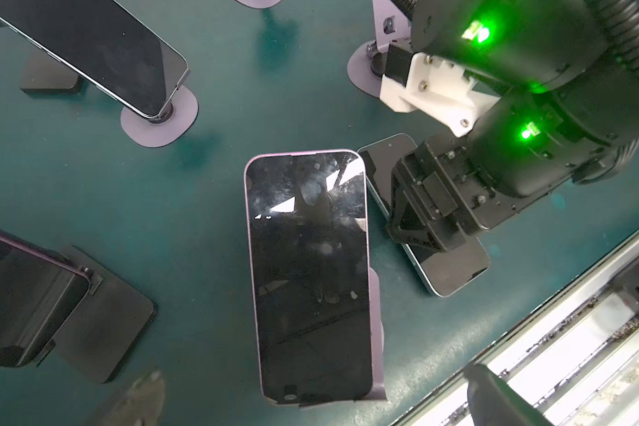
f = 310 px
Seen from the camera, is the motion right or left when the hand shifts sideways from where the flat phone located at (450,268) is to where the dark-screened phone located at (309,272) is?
Left

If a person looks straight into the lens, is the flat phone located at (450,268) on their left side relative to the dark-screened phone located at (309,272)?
Yes

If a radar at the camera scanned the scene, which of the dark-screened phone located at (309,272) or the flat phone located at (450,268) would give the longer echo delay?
The flat phone

